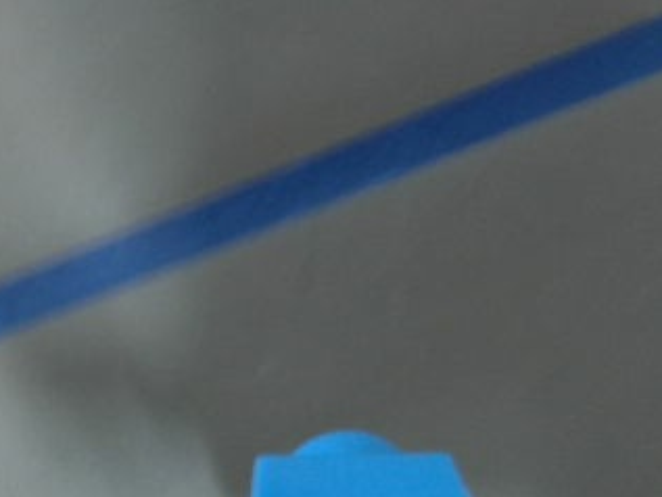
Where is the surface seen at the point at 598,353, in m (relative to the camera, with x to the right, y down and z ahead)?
(0.054, 0.021, 0.197)

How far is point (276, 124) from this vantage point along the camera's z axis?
18.7 centimetres

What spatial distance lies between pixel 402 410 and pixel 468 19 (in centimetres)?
7.7

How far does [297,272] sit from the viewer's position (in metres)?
0.191

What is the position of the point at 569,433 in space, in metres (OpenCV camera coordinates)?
(0.049, 0.038, 0.200)

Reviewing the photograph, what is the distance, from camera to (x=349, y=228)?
0.625ft

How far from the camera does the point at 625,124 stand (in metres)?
0.191

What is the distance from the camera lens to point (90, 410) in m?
0.193

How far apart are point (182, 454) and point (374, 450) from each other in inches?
1.55

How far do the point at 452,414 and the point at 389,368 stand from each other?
0.016 metres

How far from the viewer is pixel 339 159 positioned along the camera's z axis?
18.8cm

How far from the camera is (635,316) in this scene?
0.196m

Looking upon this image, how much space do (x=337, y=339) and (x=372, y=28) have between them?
0.060 meters

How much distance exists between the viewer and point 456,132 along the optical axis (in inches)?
7.43

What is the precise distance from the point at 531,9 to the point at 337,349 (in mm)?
74

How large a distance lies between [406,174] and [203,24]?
0.047 meters

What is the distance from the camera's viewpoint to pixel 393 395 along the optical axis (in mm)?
196

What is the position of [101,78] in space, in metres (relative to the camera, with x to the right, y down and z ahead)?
(-0.043, -0.032, 0.184)
